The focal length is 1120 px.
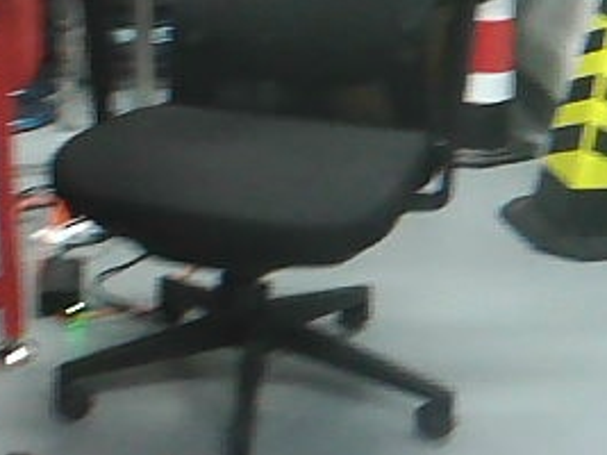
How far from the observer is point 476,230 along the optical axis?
2.619 metres

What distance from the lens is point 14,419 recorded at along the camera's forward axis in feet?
5.756

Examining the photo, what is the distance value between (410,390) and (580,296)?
0.636m

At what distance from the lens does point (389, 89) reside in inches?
74.73

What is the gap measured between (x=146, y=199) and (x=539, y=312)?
39.69 inches

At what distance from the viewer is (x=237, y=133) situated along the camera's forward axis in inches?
66.54

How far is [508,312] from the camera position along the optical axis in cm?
221.6

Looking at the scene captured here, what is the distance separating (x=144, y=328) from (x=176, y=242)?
0.614m

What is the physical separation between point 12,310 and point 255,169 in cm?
60.1

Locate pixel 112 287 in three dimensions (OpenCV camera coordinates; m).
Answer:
(-0.376, 0.119, 2.209)

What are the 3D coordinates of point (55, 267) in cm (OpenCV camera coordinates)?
(-48.1, 7.6, 215.8)

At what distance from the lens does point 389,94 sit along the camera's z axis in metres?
1.890

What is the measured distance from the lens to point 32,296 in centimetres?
214.8

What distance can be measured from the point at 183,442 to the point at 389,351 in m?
0.481

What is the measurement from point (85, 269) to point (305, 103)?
2.040 feet

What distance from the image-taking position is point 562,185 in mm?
2599

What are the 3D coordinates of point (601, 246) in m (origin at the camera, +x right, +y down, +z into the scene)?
(0.610, 0.044, 2.492)

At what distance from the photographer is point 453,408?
69.86 inches
